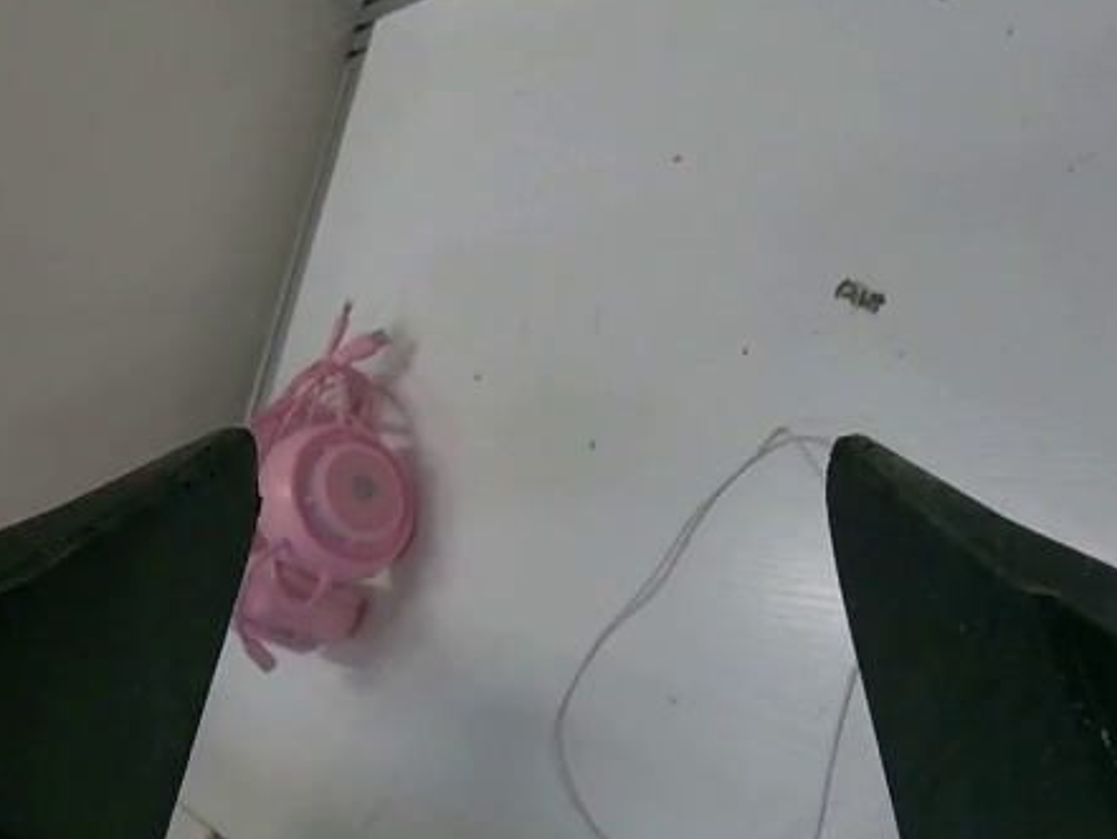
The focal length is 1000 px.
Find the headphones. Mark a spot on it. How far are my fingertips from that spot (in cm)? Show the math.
Where the fingertips would meet: pixel (537, 455), depth ≈ 14.9 cm
Headphones: pixel (338, 493), depth ≈ 61.4 cm
Ahead = object depth - fingertip depth = 61.4 - 14.9 = 46.5 cm
Right of the fingertips ≈ -14.2 cm
Down from the fingertips ≈ 8.3 cm
Distance = √(ahead² + right² + down²) = √(46.5² + (-14.2)² + 8.3²) = 49.3 cm
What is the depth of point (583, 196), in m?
0.66
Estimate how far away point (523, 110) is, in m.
0.73
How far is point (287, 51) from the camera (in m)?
0.97
